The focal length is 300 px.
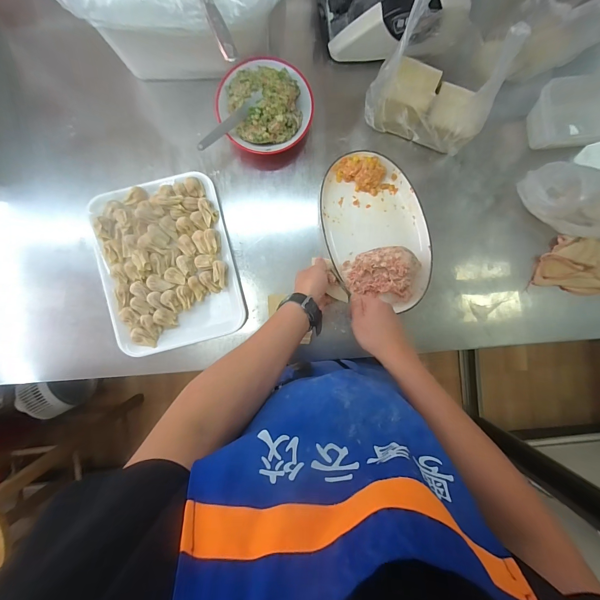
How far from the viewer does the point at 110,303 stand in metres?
0.588

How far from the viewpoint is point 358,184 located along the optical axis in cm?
59.1

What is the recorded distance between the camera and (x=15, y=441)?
109.2 centimetres

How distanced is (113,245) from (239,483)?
20.93 inches

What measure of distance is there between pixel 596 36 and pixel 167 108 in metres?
0.770

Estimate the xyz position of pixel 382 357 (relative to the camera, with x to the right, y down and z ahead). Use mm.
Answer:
(120, 83, 440)

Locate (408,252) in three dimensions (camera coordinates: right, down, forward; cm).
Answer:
(19.4, -8.5, 54.6)

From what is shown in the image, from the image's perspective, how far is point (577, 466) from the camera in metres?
1.443

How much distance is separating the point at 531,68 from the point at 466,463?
2.369 feet

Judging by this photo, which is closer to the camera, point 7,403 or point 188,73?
point 188,73

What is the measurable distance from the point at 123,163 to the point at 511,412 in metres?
1.878

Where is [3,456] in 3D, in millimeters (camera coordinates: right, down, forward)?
(-980, 518, 1009)

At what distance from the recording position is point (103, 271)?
0.597 metres

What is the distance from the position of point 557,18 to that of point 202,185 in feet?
2.048

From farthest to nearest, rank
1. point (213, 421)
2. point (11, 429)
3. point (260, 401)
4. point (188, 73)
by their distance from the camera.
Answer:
point (11, 429), point (188, 73), point (260, 401), point (213, 421)

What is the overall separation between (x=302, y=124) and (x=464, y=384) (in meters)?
1.380

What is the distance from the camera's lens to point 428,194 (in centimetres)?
63.0

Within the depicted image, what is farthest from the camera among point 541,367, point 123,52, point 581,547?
point 541,367

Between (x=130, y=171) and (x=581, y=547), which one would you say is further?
(x=581, y=547)

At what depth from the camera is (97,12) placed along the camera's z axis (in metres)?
0.431

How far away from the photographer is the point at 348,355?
61.4 centimetres

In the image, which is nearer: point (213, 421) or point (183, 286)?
point (213, 421)

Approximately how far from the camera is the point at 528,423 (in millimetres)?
1515
